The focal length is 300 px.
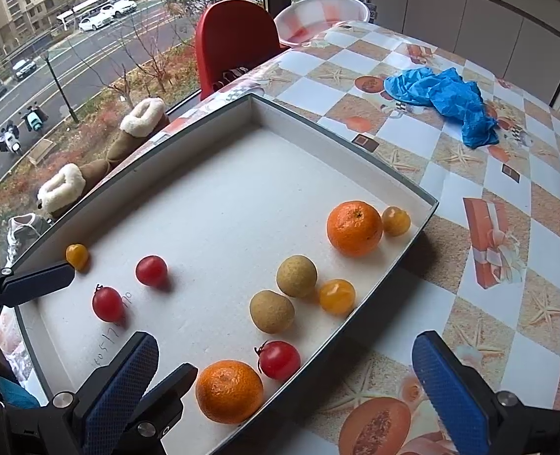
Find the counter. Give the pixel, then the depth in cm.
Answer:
(514, 227), 22.7 cm

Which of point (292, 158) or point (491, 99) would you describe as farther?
point (491, 99)

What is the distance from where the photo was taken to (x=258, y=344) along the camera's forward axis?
0.181 meters

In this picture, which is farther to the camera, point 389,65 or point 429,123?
point 389,65

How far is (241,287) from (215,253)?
3.4 centimetres

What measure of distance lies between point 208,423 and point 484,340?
19.8 cm

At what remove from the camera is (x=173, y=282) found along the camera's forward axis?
20.6 centimetres

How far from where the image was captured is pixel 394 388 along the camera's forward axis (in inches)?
6.38

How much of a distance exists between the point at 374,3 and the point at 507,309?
1.642 meters

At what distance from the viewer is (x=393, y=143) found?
29.2 cm

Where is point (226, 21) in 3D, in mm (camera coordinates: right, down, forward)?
(-164, -637, 772)

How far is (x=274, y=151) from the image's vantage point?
0.283 metres

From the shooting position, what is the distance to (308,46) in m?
0.427

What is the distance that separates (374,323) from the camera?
7.45 inches

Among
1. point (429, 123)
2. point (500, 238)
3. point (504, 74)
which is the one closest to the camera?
point (500, 238)

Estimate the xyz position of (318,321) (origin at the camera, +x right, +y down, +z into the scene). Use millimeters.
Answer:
(25, 61, 189)

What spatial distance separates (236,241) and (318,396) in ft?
0.407

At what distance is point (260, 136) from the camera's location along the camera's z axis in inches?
11.70
